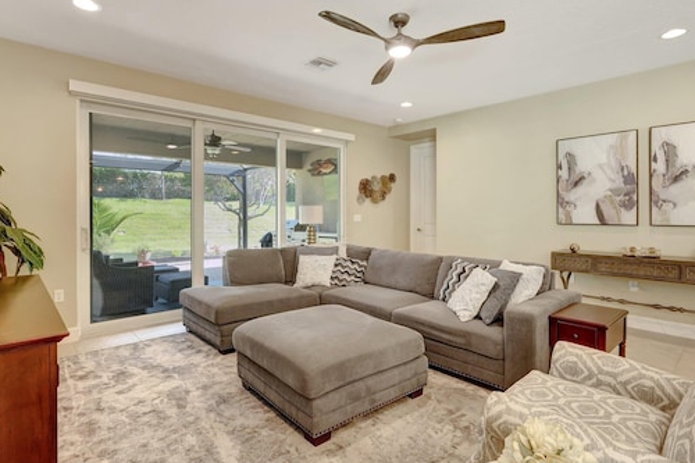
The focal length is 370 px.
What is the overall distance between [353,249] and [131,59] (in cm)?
309

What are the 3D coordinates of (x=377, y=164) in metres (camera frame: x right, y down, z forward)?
(0.51, -1.16, 6.39)

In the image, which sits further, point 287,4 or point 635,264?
point 635,264

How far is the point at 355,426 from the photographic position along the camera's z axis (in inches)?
86.1

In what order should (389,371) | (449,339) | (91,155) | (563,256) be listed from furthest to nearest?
(563,256) → (91,155) → (449,339) → (389,371)

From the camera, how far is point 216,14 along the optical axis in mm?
2731

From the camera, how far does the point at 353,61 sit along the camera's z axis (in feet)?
12.0

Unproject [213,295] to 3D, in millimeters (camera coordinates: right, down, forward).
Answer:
(-1255, 590, 3458)

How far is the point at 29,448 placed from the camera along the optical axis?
105 cm

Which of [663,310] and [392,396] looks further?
[663,310]

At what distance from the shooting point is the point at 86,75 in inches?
137

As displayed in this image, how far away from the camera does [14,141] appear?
3157 millimetres

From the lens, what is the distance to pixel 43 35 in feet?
9.88

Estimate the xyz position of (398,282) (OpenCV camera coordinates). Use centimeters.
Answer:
(52, 53, 390)

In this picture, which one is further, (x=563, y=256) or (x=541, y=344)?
(x=563, y=256)

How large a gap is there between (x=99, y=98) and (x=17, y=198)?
117 cm

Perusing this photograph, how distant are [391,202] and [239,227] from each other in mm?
2925

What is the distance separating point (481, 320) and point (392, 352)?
900mm

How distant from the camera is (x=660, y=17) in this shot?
2.86m

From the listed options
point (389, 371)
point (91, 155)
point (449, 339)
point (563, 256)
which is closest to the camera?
point (389, 371)

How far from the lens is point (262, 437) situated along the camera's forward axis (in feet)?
6.78

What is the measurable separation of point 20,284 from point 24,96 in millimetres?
2146

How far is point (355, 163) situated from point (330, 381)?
447cm
